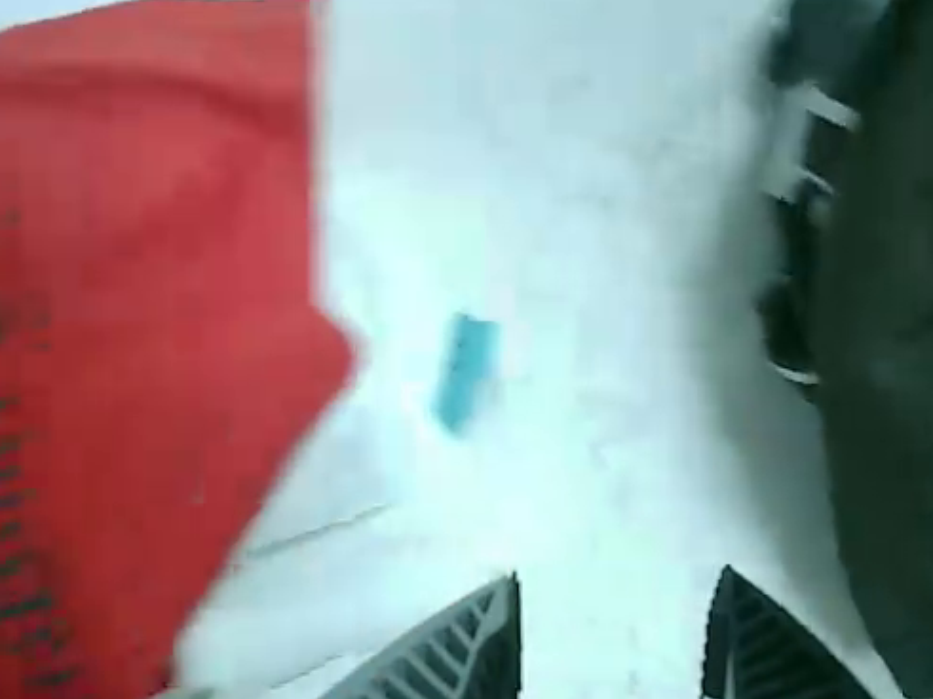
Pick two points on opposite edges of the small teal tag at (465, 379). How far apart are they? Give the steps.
Real size ≈ 3.4 cm
Edges: (454, 433), (478, 320)
Apparent size = √((478 − 454)² + (433 − 320)²) = 116 px
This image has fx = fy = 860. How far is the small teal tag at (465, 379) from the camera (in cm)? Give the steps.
Depth = focal length × real size ÷ apparent size = 860 × 3.4 ÷ 116 = 25.2 cm
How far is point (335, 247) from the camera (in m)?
0.26
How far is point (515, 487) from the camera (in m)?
0.25
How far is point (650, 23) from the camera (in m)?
0.24
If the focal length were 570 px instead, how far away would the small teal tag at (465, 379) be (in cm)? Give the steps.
Depth = focal length × real size ÷ apparent size = 570 × 3.4 ÷ 116 = 16.7 cm
